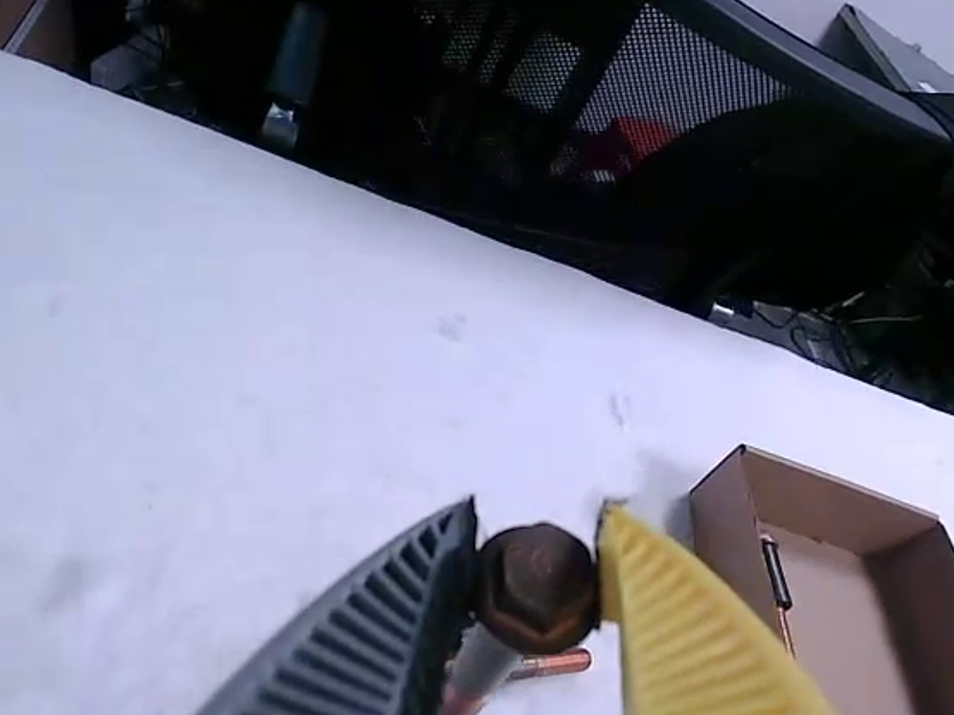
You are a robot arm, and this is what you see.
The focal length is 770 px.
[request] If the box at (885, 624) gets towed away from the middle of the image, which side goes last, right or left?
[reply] left
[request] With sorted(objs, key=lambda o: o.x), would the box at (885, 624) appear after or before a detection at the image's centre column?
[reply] after
